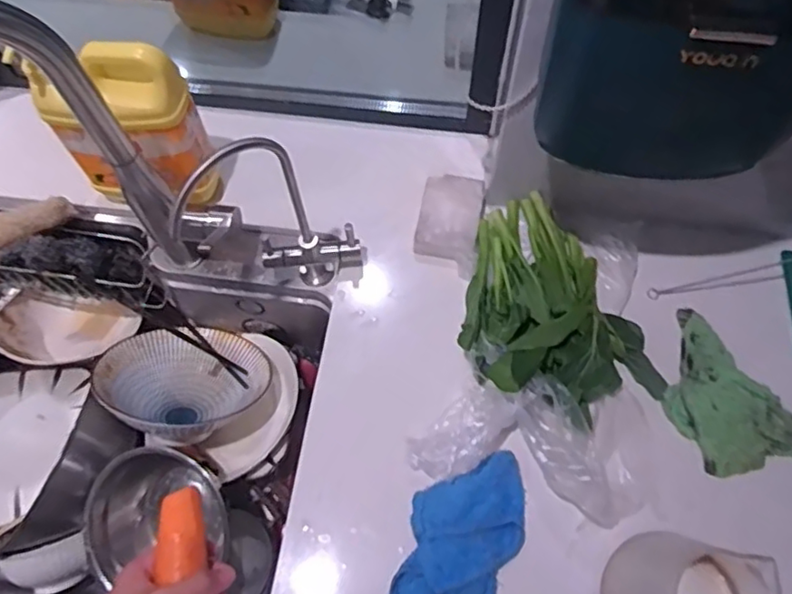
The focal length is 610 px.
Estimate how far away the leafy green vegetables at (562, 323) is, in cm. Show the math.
Endpoints: (524, 197), (656, 400)
Physical size ≈ 25.5 cm
Size in the image = √((656 - 524)² + (400 - 197)²) = 242 px
Distance = focal length · physical size / size in the image = 610 · 25.5 / 242 = 64.3 cm
